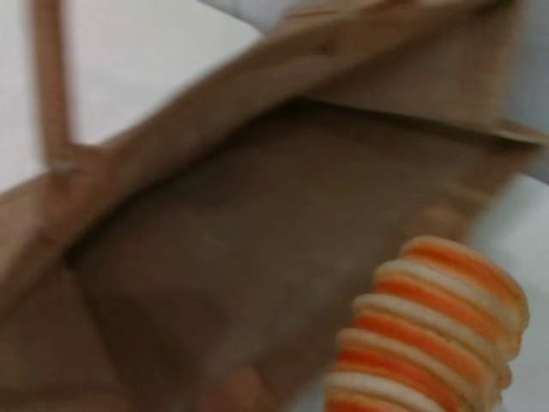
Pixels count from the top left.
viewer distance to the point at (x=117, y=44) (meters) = 0.47
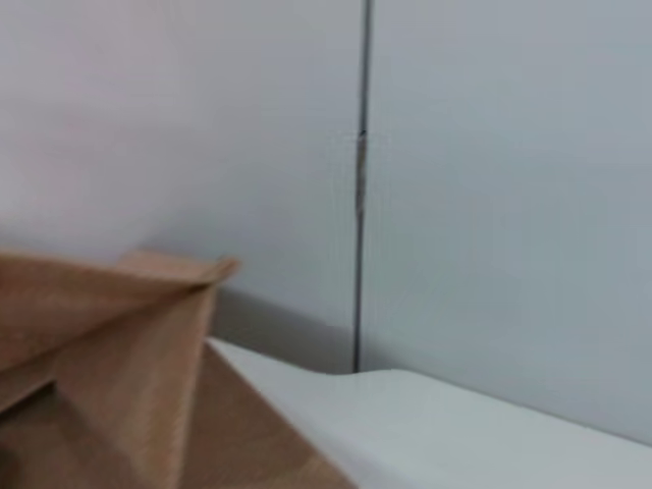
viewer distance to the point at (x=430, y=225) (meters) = 0.32
